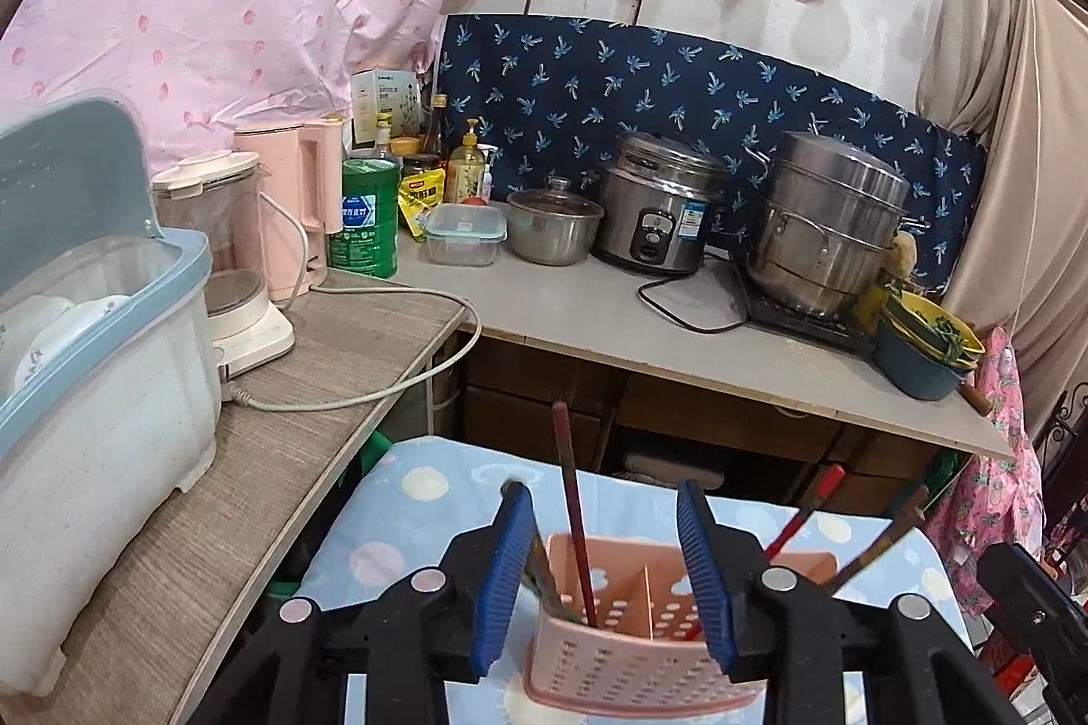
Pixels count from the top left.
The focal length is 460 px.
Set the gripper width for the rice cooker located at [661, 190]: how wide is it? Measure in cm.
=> 22.8 cm
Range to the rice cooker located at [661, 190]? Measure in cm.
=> 80.2 cm
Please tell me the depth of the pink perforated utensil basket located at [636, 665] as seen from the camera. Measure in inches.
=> 8.7 in
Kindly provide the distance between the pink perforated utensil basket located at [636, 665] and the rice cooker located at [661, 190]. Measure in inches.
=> 30.3 in
